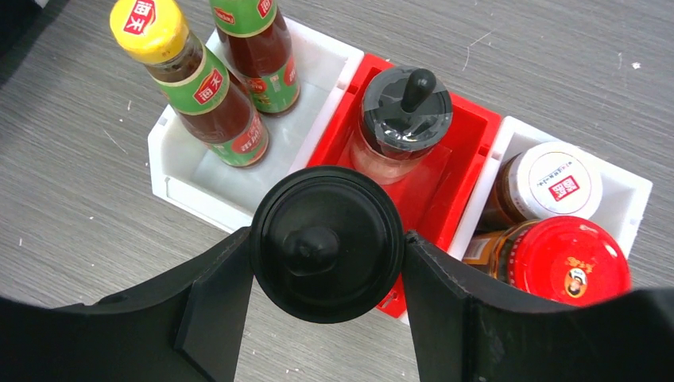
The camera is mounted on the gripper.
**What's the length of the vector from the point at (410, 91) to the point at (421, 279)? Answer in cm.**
My estimate is 13 cm.

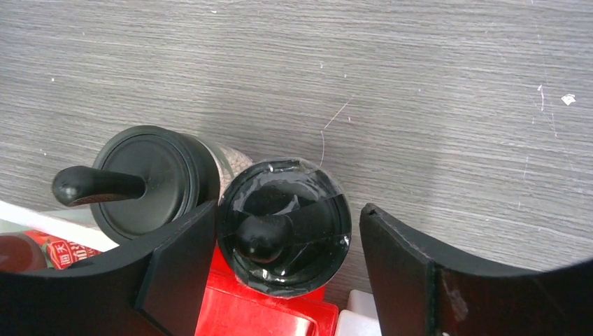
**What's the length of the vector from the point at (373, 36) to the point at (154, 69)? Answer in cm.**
My estimate is 19 cm.

